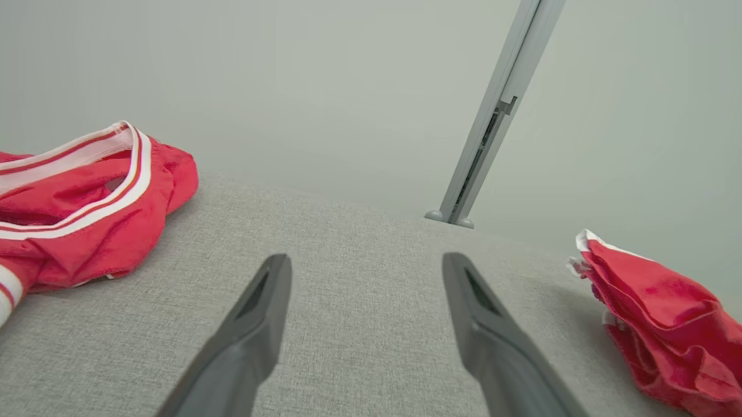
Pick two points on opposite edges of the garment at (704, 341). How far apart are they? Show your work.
Real size ≈ 7.8 cm
Opposite edges: (673, 405), (722, 306)
Apparent size = √((722 − 673)² + (405 − 306)²) = 110 px
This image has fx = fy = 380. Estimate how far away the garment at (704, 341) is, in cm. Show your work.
Depth = focal length × real size / apparent size = 380 × 7.8 / 110 = 26.9 cm
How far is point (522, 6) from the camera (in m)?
0.642
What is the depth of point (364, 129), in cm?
74.4
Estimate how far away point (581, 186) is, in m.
0.806
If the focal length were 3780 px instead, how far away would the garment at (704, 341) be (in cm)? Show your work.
Depth = focal length × real size / apparent size = 3780 × 7.8 / 110 = 268.0 cm
